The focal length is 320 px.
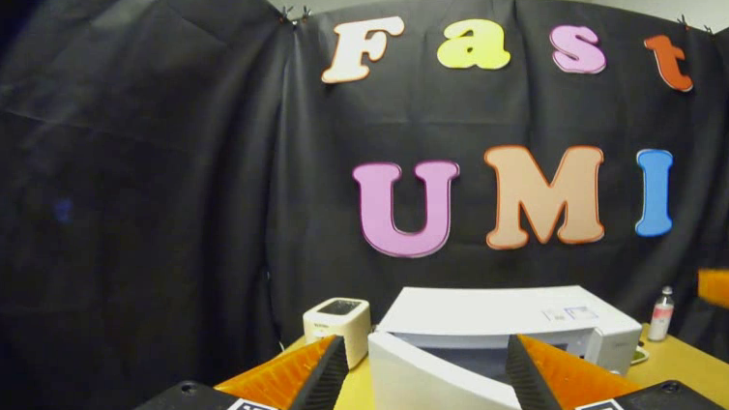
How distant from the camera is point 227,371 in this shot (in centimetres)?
72.7

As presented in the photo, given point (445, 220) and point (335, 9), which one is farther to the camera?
point (335, 9)

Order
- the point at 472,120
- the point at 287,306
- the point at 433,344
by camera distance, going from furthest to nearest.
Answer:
the point at 287,306, the point at 472,120, the point at 433,344

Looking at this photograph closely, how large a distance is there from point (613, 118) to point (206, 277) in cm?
125.8

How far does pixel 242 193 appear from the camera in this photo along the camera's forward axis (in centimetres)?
87.3

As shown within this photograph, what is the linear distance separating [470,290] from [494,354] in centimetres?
21.5

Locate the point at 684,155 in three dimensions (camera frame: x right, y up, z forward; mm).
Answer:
(982, 184, 562)

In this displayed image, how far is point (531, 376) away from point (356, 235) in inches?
30.91

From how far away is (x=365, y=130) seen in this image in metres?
0.882

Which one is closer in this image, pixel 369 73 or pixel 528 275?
pixel 528 275

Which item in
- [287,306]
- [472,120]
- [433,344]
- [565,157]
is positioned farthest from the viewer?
[287,306]

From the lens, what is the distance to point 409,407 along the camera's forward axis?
322 mm

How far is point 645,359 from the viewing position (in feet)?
1.370

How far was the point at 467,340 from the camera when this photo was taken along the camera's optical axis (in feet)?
1.211

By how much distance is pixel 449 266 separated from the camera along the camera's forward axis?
0.782m

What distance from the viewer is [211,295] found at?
744 mm

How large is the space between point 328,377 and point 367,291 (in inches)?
30.05

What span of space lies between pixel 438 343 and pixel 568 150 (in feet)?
2.222

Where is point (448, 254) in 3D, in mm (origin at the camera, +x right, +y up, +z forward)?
(218, -151, 785)

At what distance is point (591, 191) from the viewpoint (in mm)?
666

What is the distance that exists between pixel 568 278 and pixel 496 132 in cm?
50.4

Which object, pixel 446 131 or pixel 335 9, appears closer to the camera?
pixel 446 131

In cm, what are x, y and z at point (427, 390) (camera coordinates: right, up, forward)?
(6.0, -24.1, 28.9)
